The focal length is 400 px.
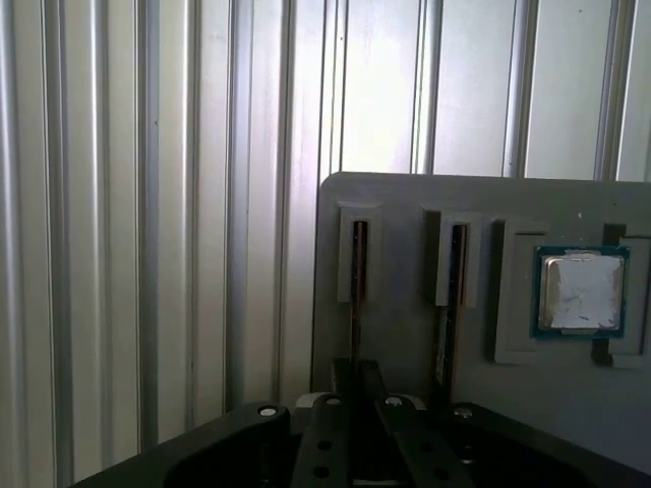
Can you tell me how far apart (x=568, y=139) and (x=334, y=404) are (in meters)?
0.14

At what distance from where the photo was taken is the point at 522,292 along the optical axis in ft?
0.52

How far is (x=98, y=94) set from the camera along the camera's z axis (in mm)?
168

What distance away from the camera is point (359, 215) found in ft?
0.52

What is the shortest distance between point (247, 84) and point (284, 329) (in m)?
0.10

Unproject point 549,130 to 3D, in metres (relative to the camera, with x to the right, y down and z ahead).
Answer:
(0.093, -0.049, 0.165)

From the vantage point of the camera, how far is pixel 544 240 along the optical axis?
0.16 meters

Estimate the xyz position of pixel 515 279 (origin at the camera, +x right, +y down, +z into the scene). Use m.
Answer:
(0.075, 0.012, 0.158)

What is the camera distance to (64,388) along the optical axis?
0.18 m

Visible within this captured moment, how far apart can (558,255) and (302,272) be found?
102 millimetres

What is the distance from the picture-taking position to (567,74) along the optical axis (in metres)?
0.16

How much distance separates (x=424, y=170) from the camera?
0.17 meters

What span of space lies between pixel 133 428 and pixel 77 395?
0.03 metres

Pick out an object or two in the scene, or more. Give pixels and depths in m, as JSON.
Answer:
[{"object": "gray holder", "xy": [407, 194], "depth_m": 0.164}, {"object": "ram", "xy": [357, 304], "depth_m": 0.162}]

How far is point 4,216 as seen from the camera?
173 millimetres
